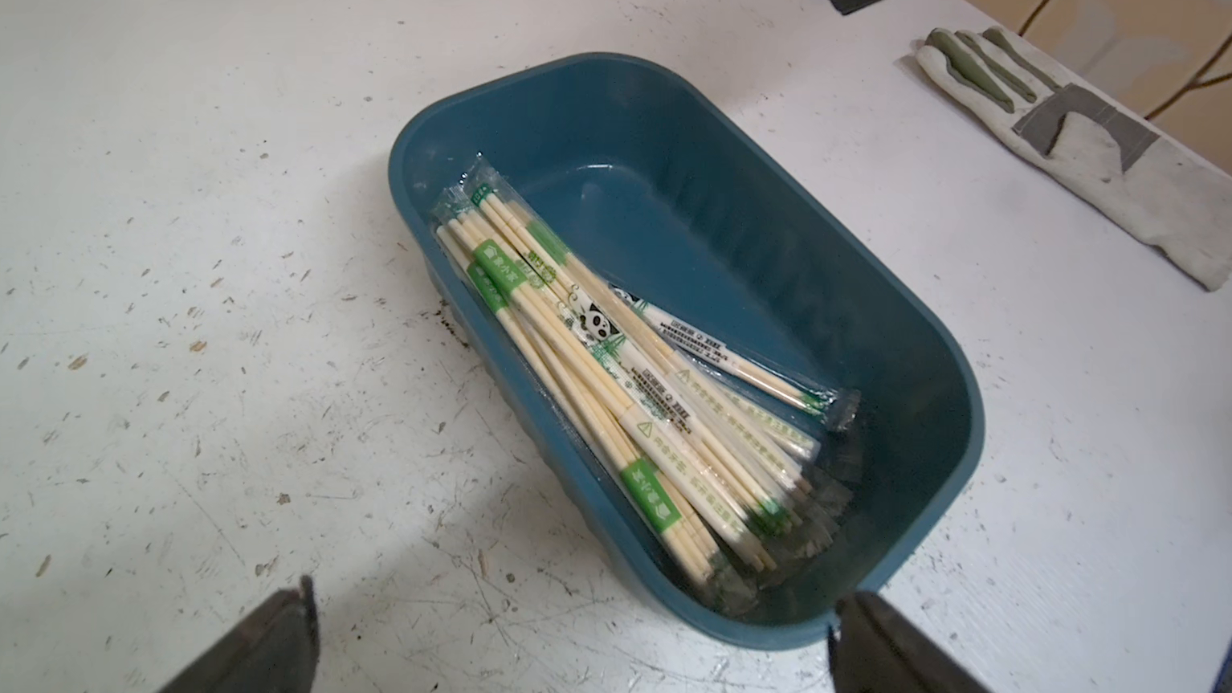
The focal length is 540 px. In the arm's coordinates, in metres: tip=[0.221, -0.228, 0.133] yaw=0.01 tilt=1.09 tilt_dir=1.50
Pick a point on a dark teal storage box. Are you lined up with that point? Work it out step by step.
Dark teal storage box: at (613, 146)
Going straight down, the gripper lands at: (526, 669)
Error right in the image: about 0.040 m
Error up in the image: about 0.260 m
Image right, in the arm's axes = (cos(yaw), sin(yaw)) = (cos(0.01), sin(0.01)) = (1.000, 0.010)
Image up, in the arm's axes = (-sin(yaw), cos(yaw)) = (-0.010, 1.000)
Move = error right * image right + error up * image up = 0.040 * (1.000, 0.010) + 0.260 * (-0.010, 1.000) = (0.037, 0.260) m
New position = tip + move = (0.221, -0.228) + (0.037, 0.260) = (0.258, 0.032) m
Distance to move = sqrt(0.037^2 + 0.260^2) = 0.263 m
Lined up (within 0.02 m)? 0.263 >= 0.02, so no
